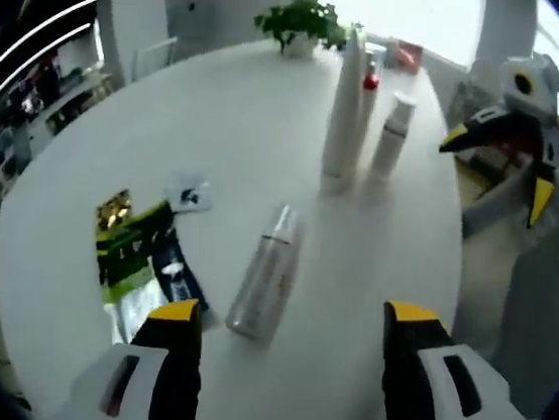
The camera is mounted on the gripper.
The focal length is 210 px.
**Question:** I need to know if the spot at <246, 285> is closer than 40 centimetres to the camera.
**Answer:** yes

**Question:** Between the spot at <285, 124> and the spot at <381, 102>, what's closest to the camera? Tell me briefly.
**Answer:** The spot at <285, 124>, I think.

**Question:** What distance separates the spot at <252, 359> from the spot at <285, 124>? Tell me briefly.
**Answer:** That's roughly 34.3 centimetres.

